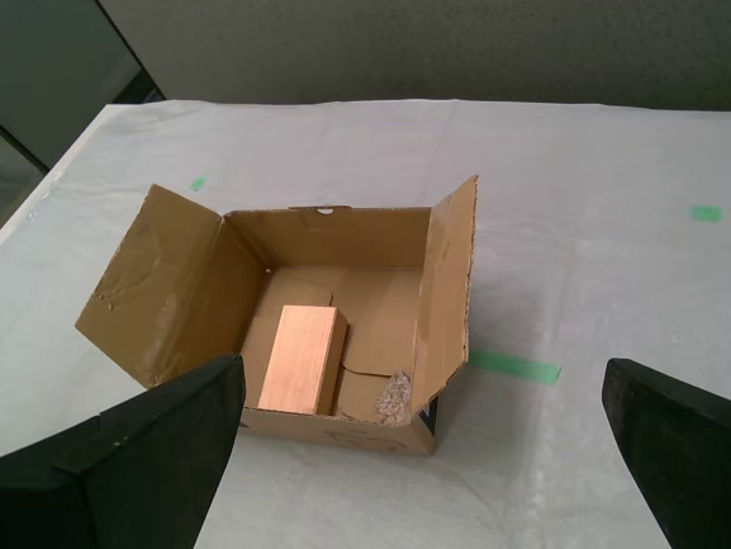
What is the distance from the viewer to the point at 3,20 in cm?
162.6

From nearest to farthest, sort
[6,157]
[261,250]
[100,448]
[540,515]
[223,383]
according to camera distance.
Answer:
[100,448], [223,383], [540,515], [261,250], [6,157]

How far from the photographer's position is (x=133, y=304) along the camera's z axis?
430 millimetres

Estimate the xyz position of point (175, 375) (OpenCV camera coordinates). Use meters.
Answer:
(-0.173, 0.093, 0.454)

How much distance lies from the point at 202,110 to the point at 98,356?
1.453 feet

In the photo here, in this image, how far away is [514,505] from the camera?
1.281ft

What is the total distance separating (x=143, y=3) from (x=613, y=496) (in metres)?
1.011

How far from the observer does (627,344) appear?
438 mm

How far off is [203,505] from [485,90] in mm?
819

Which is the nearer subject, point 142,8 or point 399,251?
point 399,251

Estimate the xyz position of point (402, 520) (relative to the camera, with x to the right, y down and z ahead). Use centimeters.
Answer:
(3.1, 20.7, 40.7)

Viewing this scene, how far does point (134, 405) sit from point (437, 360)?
0.866ft

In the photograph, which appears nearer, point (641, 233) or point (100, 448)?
point (100, 448)

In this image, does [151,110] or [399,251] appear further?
[151,110]

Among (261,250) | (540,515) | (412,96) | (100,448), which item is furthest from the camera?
(412,96)

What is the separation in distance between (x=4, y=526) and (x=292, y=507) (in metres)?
0.432

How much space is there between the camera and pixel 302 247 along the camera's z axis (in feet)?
1.793

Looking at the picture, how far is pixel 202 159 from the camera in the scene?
76.3 centimetres

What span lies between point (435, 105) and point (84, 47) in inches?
66.56

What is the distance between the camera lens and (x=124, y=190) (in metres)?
0.774

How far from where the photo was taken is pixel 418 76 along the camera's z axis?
819 millimetres

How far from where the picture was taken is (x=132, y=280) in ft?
1.422

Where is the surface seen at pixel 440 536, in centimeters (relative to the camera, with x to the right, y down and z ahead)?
(6.1, 21.3, 39.3)
